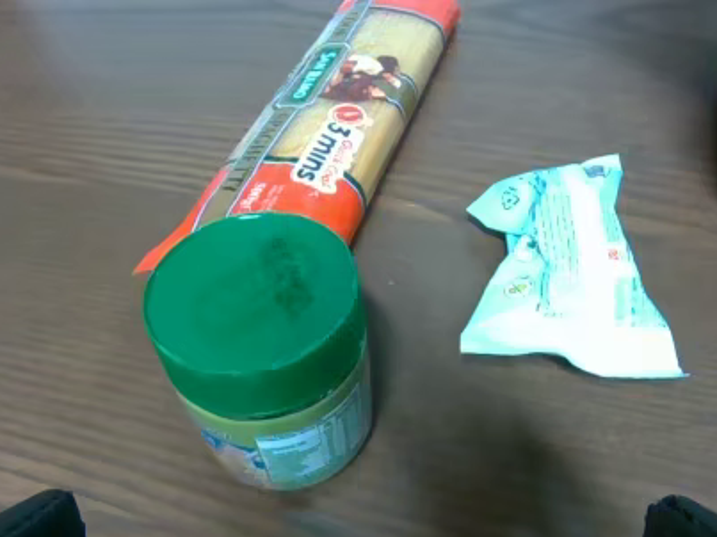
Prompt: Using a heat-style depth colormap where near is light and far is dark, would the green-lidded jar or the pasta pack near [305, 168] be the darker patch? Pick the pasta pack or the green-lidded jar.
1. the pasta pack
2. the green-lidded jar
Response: 1. the pasta pack

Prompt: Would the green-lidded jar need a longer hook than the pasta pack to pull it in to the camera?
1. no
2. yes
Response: 1. no

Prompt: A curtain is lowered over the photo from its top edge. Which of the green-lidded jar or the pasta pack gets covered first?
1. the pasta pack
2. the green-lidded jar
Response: 1. the pasta pack

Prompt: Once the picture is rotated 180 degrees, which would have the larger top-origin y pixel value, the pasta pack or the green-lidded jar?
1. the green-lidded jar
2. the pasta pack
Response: 2. the pasta pack

